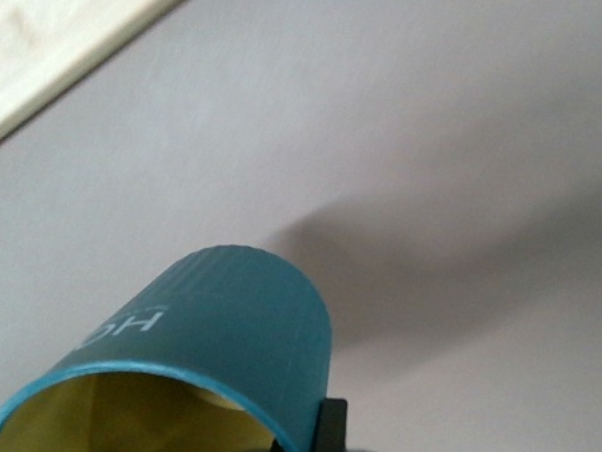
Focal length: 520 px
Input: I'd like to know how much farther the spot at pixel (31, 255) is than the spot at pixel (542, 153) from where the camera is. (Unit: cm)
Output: 5.9 cm
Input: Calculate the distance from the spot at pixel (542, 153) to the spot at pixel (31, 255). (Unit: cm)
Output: 28.3 cm
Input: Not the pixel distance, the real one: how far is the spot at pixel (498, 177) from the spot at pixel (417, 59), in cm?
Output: 7.1 cm
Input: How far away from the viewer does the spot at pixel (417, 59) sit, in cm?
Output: 24.8 cm
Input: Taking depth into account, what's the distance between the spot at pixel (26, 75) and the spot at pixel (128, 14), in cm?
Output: 6.2 cm
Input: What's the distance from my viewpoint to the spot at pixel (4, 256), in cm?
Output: 31.0 cm
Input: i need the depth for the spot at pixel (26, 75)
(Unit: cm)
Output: 27.2 cm
